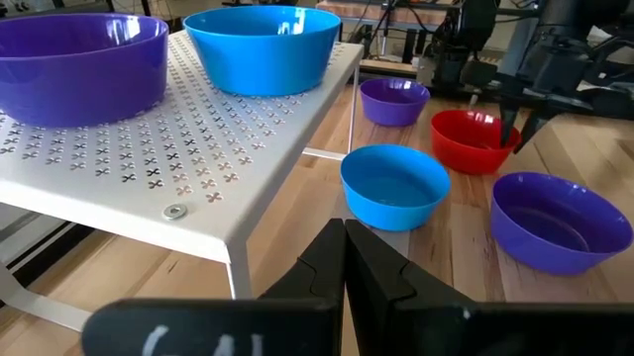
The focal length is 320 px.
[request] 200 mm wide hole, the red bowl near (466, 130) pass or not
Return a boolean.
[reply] true
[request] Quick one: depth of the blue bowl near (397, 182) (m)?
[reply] ~0.410 m
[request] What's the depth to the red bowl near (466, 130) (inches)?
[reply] ~19.7 in
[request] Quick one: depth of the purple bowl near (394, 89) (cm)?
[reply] ~59.6 cm
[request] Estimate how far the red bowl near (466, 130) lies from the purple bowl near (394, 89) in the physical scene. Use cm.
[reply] ~16.0 cm
